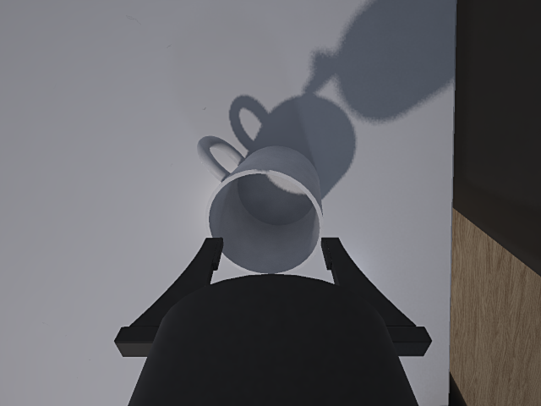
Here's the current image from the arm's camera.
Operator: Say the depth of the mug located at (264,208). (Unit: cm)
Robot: The mug located at (264,208) sits about 27.6 cm away.
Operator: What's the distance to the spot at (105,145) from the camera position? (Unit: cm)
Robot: Its depth is about 27.9 cm.
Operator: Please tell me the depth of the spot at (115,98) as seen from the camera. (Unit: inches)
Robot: Roughly 10.1 in.
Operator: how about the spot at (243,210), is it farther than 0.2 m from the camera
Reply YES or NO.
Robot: YES
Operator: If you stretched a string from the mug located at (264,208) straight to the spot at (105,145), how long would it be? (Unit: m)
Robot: That's roughly 0.188 m.
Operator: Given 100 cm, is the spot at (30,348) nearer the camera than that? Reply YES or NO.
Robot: YES
